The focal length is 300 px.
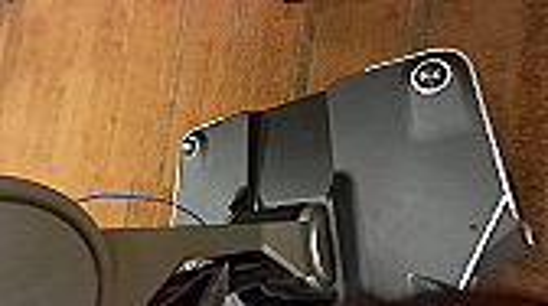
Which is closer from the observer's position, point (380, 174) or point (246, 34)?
point (380, 174)

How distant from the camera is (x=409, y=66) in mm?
474

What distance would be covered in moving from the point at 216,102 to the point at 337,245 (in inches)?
31.38

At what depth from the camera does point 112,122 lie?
60.29 inches

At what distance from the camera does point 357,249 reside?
0.435 metres

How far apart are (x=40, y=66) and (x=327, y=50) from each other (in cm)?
229.4

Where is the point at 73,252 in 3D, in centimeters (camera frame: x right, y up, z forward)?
(-11.0, -5.5, 16.3)

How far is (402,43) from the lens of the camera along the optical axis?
741mm

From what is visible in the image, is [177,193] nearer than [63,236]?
No

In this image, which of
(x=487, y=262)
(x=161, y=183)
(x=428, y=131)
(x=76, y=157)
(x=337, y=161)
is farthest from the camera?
(x=76, y=157)

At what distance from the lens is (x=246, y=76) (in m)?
1.024

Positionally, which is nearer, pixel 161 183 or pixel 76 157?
pixel 161 183

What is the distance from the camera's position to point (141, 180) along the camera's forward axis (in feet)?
4.323

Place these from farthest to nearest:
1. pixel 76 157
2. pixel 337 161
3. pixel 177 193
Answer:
pixel 76 157
pixel 177 193
pixel 337 161

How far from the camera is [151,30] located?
1422mm

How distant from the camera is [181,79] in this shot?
1.240m

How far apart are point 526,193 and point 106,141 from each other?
168.3 cm

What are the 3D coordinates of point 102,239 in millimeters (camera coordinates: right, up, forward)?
(-107, -54, 185)

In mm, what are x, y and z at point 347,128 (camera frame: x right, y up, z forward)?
(129, 43, 509)

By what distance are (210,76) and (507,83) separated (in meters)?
0.909

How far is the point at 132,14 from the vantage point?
5.087 ft

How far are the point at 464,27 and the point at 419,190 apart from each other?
18.71 inches

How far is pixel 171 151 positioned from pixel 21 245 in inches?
43.96
